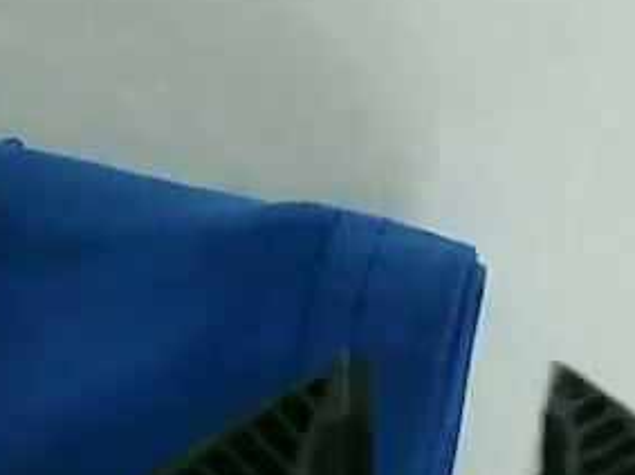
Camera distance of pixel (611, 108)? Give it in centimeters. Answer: Pixel (611, 108) sits about 15.0 cm away.
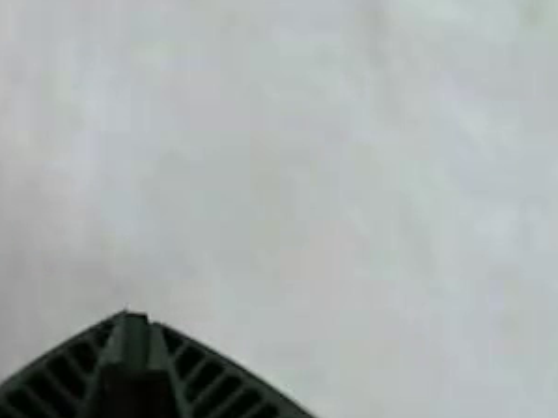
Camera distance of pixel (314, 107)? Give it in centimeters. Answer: Pixel (314, 107) sits about 14.6 cm away.
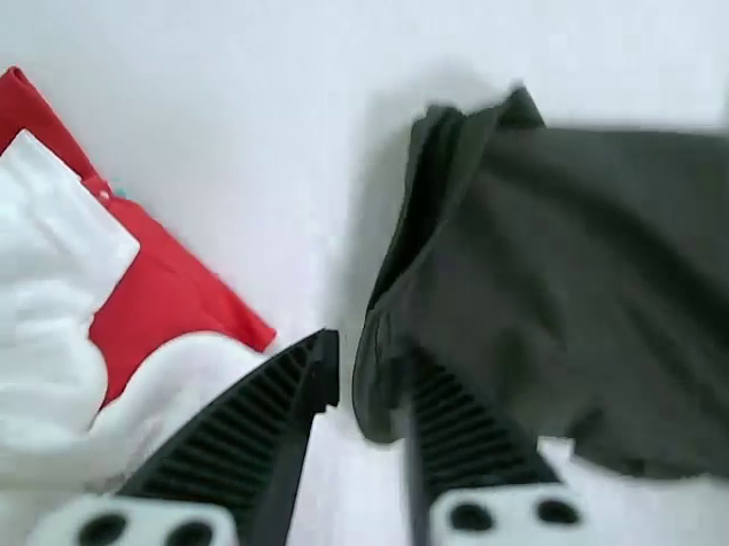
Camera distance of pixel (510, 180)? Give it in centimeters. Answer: Pixel (510, 180) sits about 22.4 cm away.
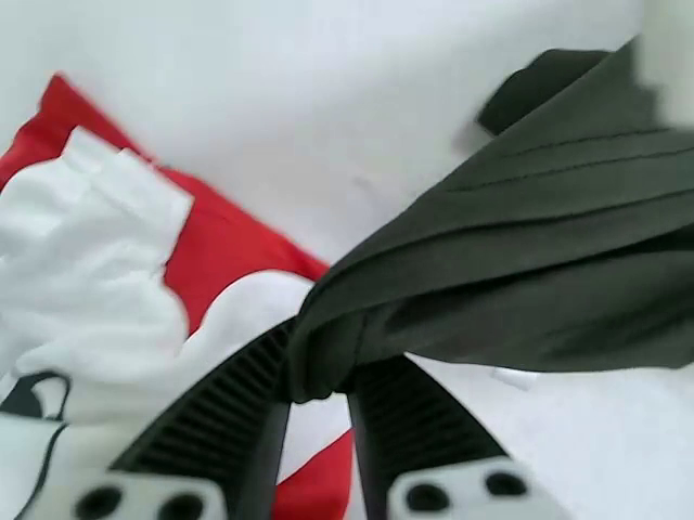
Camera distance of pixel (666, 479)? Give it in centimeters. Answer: Pixel (666, 479) sits about 22.4 cm away.
